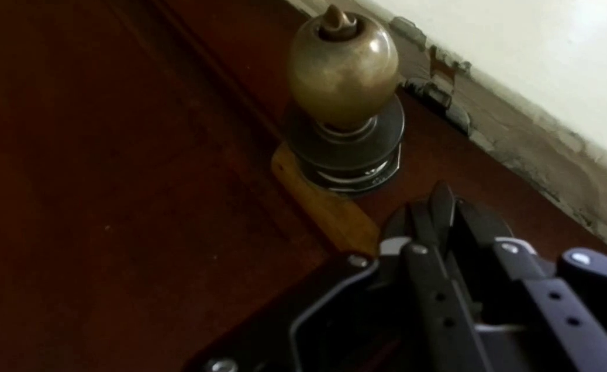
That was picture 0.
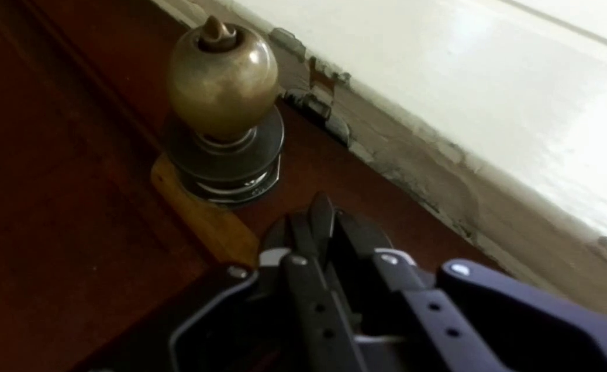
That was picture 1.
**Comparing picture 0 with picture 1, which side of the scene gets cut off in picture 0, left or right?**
right

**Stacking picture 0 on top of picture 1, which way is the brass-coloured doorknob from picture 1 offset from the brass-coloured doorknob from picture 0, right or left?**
left

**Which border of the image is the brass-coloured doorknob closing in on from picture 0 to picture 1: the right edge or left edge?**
left edge

